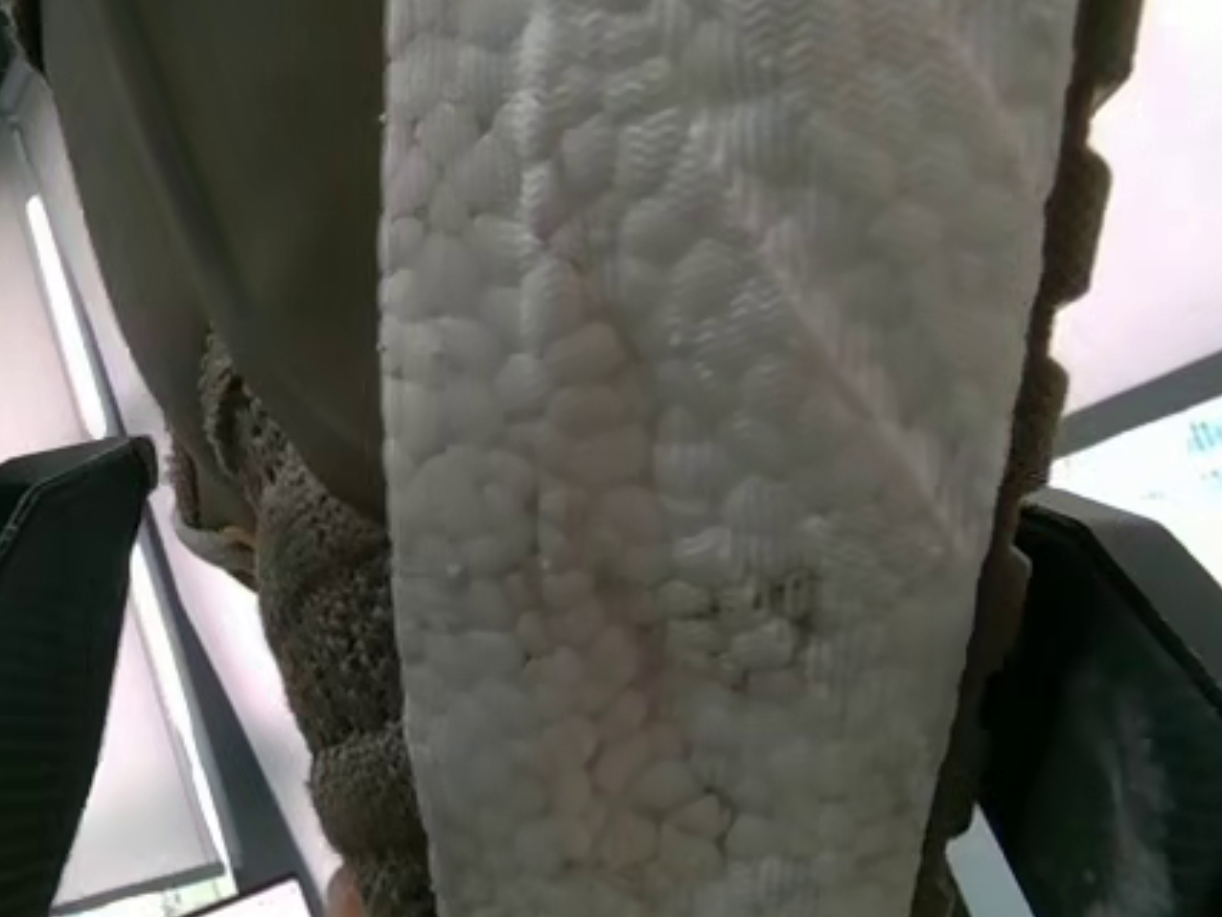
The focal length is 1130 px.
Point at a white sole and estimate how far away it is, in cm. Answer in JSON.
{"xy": [734, 7], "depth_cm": 6.3}
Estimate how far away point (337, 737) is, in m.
0.093
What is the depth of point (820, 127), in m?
0.064
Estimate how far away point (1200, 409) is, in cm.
74.3
